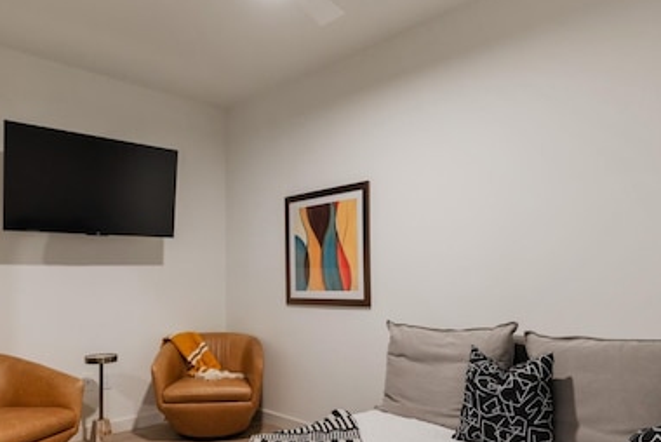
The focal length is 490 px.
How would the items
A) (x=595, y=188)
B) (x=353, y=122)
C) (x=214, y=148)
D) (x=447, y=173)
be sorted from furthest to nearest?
(x=214, y=148)
(x=353, y=122)
(x=447, y=173)
(x=595, y=188)

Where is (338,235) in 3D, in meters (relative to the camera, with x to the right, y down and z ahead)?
(0.05, 0.12, 3.53)

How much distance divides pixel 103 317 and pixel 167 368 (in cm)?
65

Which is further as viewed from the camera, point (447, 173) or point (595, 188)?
point (447, 173)

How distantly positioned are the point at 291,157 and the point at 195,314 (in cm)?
164

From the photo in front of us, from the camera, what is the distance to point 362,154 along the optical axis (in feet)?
11.4

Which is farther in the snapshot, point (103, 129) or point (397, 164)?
point (103, 129)

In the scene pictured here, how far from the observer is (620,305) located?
7.60ft

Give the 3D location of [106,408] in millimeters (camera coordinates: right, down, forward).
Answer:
(-1773, 1482, 3612)

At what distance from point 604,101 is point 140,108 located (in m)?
3.34

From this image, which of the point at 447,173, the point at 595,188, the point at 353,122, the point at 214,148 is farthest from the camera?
the point at 214,148

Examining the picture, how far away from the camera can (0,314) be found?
3183 millimetres

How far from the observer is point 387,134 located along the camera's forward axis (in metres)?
3.35

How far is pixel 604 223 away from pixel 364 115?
5.58ft

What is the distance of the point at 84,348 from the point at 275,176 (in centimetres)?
203

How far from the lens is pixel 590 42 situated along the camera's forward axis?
2558 millimetres

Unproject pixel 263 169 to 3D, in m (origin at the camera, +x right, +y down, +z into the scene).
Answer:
(-0.58, -0.42, 4.23)

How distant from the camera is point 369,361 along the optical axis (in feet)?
10.7

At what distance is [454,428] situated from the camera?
2231mm

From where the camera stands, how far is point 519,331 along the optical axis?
2.63 meters

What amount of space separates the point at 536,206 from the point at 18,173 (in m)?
3.19

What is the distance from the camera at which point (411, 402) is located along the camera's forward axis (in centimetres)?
246
